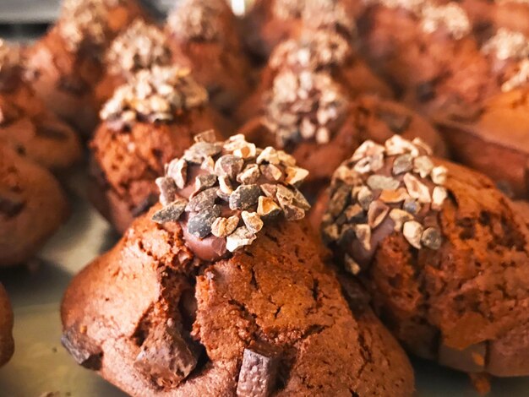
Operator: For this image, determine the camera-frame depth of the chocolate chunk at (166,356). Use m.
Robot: Roughly 0.217 m.
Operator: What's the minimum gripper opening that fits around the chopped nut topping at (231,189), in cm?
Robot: Roughly 3.6 cm.
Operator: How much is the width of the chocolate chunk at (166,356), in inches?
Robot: Roughly 0.6 in.
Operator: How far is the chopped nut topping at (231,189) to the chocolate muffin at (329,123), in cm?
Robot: Roughly 7.5 cm.
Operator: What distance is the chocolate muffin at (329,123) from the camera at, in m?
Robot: Roughly 0.287 m.
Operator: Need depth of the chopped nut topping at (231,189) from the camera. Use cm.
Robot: Roughly 22.3 cm.
